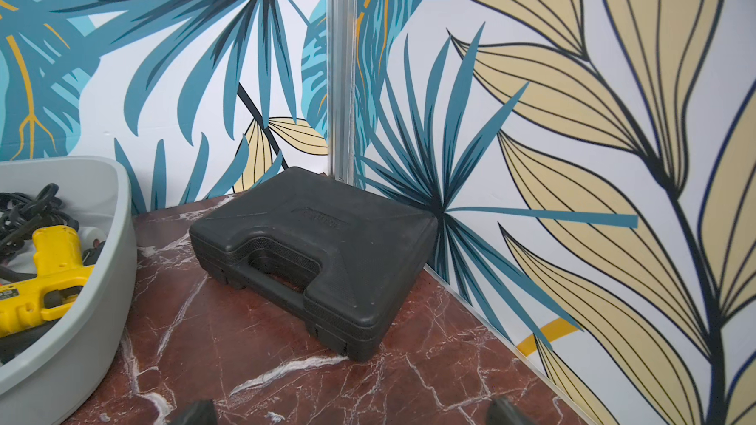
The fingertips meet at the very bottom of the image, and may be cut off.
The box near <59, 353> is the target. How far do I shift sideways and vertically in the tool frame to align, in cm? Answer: Left 18.9 cm, then down 5.0 cm
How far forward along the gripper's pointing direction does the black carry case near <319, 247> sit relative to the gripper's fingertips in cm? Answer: ~19.9 cm
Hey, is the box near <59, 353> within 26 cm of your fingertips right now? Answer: Yes
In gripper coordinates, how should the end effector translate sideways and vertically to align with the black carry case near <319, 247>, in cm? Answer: Left 3.2 cm, then down 3.9 cm
